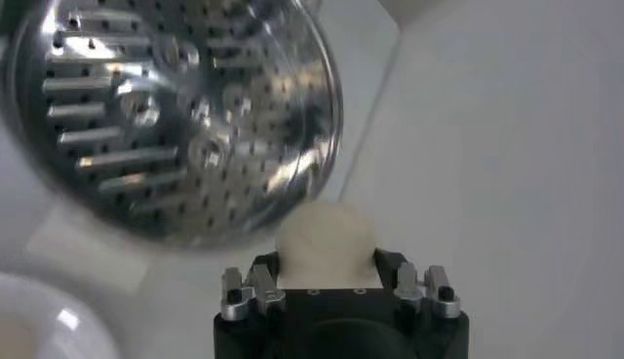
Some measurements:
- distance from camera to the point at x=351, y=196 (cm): 63.6
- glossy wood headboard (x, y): no glossy wood headboard visible
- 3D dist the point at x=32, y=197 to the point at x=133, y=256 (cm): 22.1
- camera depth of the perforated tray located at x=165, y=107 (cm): 32.6
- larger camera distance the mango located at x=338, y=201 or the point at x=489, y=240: not in frame
